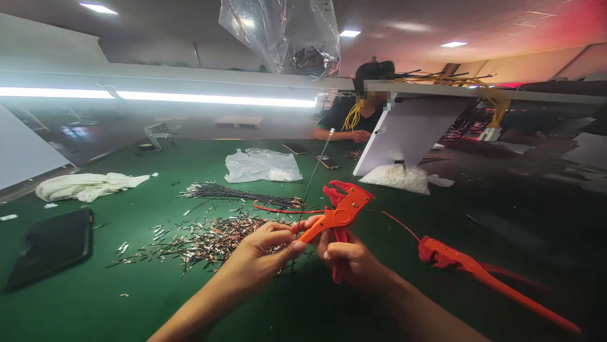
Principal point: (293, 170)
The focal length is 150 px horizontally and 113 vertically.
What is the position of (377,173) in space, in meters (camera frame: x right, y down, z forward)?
(0.278, 0.015, 0.497)

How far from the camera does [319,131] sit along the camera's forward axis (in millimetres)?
964

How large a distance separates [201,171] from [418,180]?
711 millimetres

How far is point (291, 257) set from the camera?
0.565 ft

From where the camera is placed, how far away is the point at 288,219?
35.6 cm

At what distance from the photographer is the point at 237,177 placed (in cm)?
48.2

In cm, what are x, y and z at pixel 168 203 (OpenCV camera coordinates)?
(-32.1, 11.5, 38.7)

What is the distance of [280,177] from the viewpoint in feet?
1.610

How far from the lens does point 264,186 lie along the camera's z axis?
1.564ft

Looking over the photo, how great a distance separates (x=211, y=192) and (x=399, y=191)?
58.9cm

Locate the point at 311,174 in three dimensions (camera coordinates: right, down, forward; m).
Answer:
(0.067, 0.024, 0.552)

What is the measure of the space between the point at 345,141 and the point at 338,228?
32.90 inches

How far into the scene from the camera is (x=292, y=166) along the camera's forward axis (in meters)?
0.586

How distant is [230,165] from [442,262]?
0.592m

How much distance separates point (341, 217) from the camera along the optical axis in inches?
8.50

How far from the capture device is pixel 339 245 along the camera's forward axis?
0.195 m

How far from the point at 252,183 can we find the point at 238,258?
35.0cm

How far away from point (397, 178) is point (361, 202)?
1.063 feet
